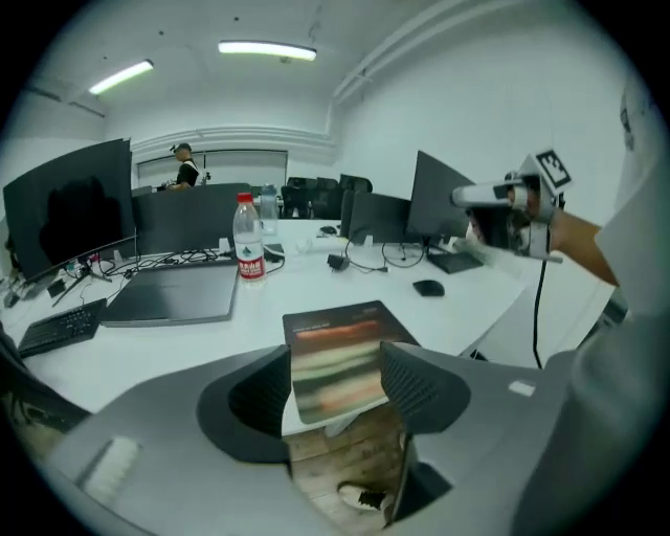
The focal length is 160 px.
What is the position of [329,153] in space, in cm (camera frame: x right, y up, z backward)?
(-8.7, 246.3, -298.8)

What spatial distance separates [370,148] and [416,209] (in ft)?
6.889

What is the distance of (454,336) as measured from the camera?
10.97 inches

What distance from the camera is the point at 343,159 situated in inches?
107.80

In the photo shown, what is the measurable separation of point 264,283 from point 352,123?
11.108 feet

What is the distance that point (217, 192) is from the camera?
43.4cm

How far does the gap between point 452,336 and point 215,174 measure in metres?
4.097

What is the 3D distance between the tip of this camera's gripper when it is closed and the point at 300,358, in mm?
153

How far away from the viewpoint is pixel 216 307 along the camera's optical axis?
0.907 feet

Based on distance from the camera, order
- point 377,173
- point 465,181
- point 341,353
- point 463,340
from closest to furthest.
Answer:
1. point 341,353
2. point 463,340
3. point 465,181
4. point 377,173

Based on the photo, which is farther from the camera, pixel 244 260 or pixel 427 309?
pixel 427 309

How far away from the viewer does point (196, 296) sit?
11.18 inches

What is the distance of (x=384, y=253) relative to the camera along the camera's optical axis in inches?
26.79

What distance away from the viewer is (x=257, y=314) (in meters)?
0.295

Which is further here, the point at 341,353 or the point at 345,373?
the point at 341,353

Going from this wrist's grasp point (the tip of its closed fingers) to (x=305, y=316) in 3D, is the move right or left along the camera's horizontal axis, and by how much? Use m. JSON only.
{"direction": "left", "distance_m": 0.064}

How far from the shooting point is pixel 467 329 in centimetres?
29.8

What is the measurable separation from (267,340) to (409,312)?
12.37 inches

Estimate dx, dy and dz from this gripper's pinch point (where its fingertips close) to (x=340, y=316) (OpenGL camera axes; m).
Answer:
(0.007, -0.050, -0.204)

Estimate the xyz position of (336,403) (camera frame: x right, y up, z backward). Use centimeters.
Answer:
(0.4, -17.5, -16.3)

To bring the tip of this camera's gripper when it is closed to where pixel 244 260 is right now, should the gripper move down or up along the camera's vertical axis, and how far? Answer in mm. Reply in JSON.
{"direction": "up", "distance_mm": 67}

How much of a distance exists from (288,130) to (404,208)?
2.723 m

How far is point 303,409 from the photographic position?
0.153m

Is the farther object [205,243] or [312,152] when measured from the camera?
[312,152]

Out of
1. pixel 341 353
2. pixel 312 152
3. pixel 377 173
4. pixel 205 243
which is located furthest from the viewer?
pixel 312 152

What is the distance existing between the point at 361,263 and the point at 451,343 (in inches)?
14.94

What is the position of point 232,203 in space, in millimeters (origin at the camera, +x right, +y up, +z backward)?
(-348, 219, -472)
